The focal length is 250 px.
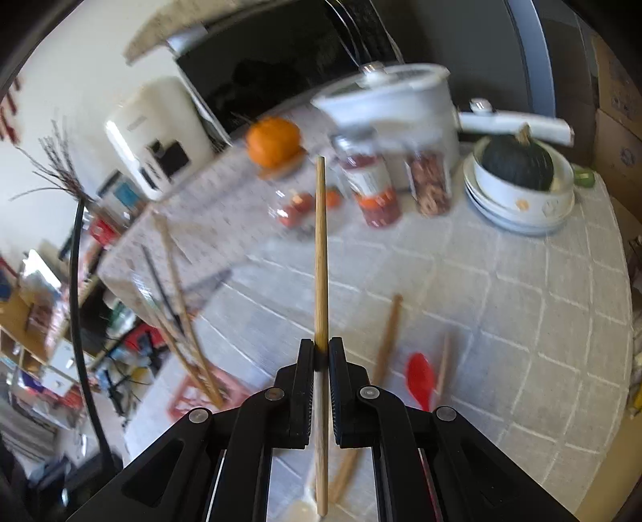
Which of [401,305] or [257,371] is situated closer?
[401,305]

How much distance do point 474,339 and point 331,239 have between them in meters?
0.251

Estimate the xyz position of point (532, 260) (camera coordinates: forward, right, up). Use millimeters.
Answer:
(216, 250, 26)

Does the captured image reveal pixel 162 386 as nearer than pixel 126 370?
Yes

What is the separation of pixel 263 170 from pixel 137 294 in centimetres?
59.5

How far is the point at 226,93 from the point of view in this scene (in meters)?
0.363

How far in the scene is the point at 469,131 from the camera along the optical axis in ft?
0.957

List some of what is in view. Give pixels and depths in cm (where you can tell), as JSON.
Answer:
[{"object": "tablecloth", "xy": [521, 306], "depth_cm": 19.9}, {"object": "red spoon", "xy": [420, 379], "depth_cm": 20.3}, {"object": "white spoon", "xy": [301, 511]}, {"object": "wooden chopstick", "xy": [319, 257], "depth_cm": 13.9}]

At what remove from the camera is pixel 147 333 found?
2.358 feet

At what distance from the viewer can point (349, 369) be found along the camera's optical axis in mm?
98

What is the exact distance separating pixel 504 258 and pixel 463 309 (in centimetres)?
8.9

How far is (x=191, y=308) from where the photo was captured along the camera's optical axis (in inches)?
25.70

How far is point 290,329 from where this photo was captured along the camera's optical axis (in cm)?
31.0

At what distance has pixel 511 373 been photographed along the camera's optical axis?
171 mm

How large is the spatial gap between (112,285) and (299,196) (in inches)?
25.47

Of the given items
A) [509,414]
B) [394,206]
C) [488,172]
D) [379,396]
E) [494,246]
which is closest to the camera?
[379,396]

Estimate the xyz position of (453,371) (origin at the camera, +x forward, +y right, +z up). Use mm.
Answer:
(201, 124, -84)

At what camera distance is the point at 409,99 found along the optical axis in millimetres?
240
